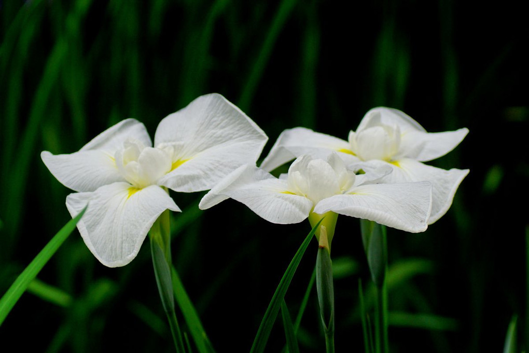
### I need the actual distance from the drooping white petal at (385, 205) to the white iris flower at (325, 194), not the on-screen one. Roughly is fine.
Measured in 3D, the distance from the drooping white petal at (385, 205) to the white iris flower at (325, 194) is 4 cm.

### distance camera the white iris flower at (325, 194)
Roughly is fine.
The distance between the lens and the white iris flower at (325, 194) is 46 cm.

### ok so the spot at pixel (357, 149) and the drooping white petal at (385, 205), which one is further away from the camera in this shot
Between the spot at pixel (357, 149) and the drooping white petal at (385, 205), the greater distance from the camera belongs to the spot at pixel (357, 149).

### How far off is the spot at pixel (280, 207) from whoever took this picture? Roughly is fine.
In this image, the depth of the spot at pixel (280, 207) is roughly 45 cm.

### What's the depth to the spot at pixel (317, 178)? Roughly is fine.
The spot at pixel (317, 178) has a depth from the camera of 46 cm.

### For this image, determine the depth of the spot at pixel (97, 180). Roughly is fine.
As far as I can tell, the spot at pixel (97, 180) is 52 cm from the camera.

